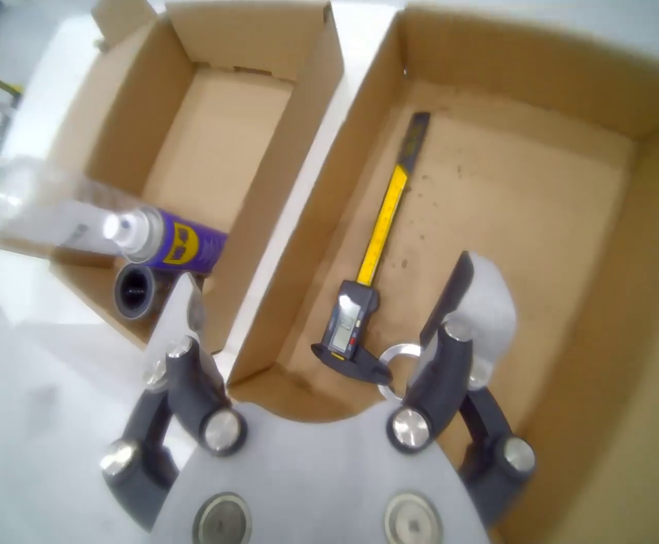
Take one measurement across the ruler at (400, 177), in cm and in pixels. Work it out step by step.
True size ≈ 16.4 cm
Endpoints: (363, 284), (423, 112)
Size in the image = √((423 − 363)² + (284 − 112)²) = 182 px
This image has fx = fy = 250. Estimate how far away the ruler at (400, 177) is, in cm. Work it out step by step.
Depth = focal length × true size ÷ size in the image = 250 × 16.4 ÷ 182 = 22.5 cm
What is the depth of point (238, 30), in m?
0.24
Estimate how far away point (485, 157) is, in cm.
20.1
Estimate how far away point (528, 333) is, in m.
0.18
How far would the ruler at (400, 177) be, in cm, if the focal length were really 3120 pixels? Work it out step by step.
Depth = focal length × true size ÷ size in the image = 3120 × 16.4 ÷ 182 = 281.1 cm
